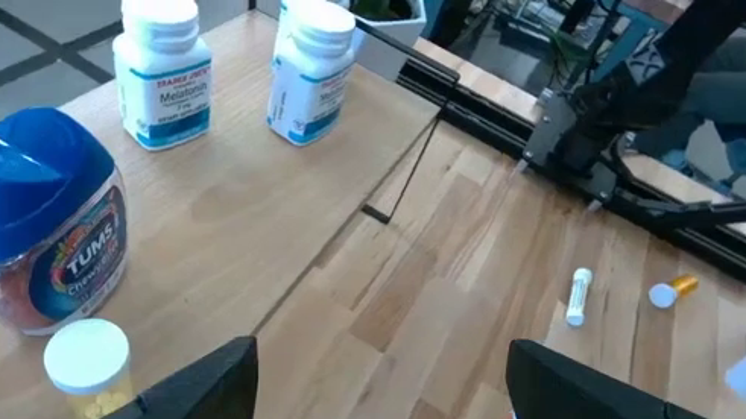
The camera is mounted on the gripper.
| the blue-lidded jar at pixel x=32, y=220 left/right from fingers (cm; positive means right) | -12 |
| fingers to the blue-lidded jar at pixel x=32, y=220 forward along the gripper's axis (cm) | 8 |
